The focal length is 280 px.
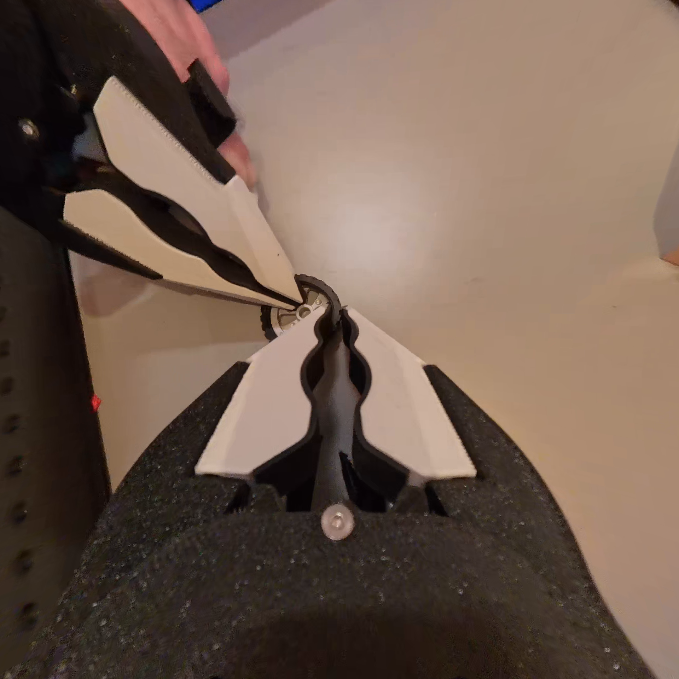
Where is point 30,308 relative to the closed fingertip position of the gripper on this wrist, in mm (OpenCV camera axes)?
(-178, -3, 11)

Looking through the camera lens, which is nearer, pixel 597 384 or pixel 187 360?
pixel 597 384

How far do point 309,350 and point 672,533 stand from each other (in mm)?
168

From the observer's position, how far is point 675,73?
163 millimetres

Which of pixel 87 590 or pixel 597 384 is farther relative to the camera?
pixel 597 384

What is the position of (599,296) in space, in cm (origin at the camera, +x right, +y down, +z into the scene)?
(13.0, -2.2, 14.2)

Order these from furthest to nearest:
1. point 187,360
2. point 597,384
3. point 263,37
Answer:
point 263,37 → point 187,360 → point 597,384

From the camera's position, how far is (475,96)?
0.178 meters

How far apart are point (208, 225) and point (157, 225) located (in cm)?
2.6

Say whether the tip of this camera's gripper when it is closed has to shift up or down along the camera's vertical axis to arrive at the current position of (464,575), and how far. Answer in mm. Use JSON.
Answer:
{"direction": "down", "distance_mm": 52}

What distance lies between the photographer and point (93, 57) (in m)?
0.085

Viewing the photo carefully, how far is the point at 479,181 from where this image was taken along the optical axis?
165 mm

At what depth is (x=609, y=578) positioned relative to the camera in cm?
11.8

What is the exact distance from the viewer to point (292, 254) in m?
0.170

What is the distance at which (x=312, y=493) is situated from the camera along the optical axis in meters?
0.139

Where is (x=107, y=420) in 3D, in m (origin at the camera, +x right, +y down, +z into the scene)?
(-0.132, 0.046, 0.162)

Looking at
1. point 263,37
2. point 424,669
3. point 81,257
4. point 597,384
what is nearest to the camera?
point 424,669

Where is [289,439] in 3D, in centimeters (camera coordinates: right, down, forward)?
(-1.2, 2.5, 7.0)

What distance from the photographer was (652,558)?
11.7cm

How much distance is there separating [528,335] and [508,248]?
49mm

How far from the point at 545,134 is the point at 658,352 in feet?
0.437

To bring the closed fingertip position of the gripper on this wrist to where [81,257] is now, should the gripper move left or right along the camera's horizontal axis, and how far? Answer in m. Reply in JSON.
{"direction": "left", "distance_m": 0.172}

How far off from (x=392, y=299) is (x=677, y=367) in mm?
134

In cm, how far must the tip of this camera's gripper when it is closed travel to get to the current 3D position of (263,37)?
22.6

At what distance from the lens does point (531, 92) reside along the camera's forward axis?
0.173 m

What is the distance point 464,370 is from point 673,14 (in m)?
0.255

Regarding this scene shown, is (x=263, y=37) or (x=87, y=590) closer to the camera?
(x=87, y=590)
